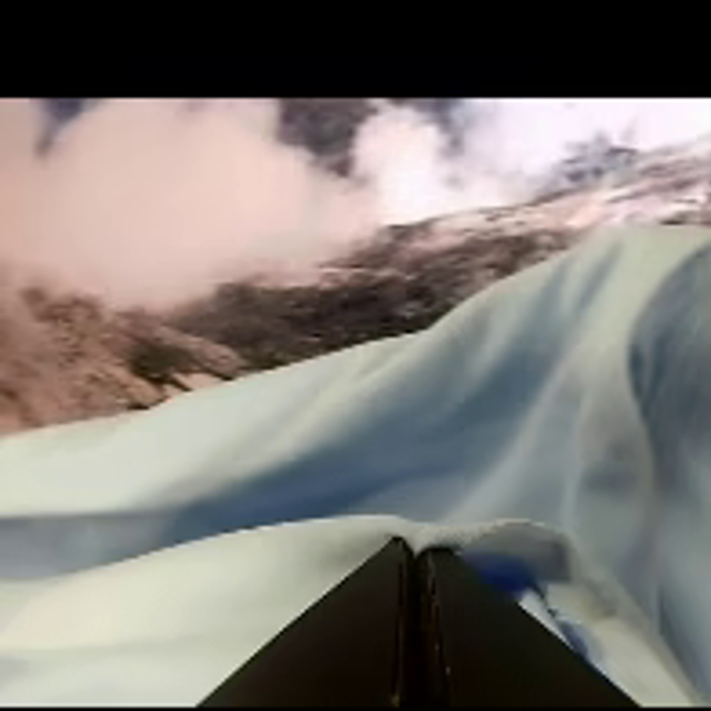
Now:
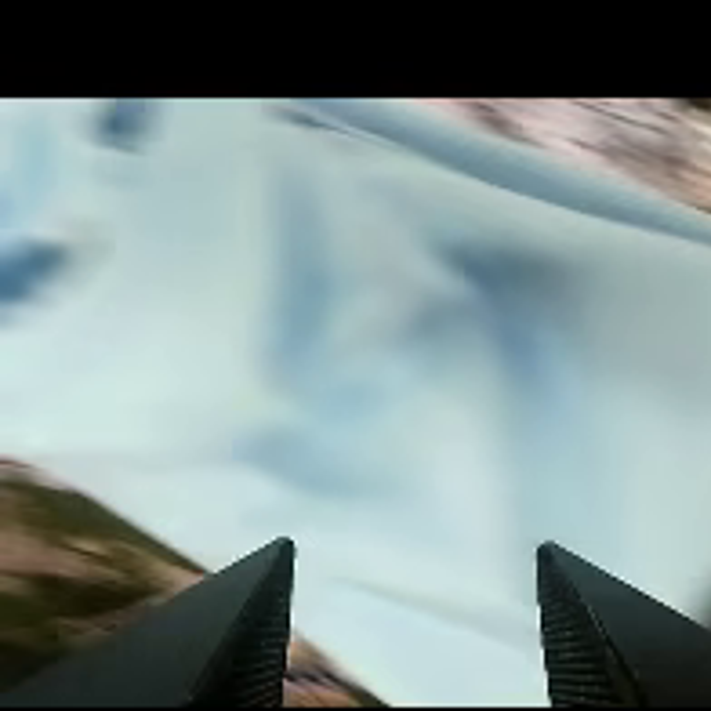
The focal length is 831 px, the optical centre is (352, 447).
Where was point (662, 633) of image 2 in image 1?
on the gripper
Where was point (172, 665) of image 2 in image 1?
on the gripper
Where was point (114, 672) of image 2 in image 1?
on the gripper
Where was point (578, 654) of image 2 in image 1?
on the gripper
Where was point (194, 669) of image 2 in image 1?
on the gripper
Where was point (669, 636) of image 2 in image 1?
on the gripper
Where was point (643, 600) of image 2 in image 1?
on the gripper
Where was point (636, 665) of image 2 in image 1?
on the gripper
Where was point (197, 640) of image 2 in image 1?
on the gripper
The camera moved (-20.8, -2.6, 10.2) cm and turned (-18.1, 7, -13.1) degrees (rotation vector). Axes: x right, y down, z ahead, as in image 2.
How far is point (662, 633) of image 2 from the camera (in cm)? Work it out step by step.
Match in image 1: it moves with the camera, so can't triangulate
Estimated depth ≈ 12.6 cm
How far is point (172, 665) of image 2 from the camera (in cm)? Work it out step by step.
Match in image 1: it moves with the camera, so can't triangulate
Estimated depth ≈ 11.5 cm
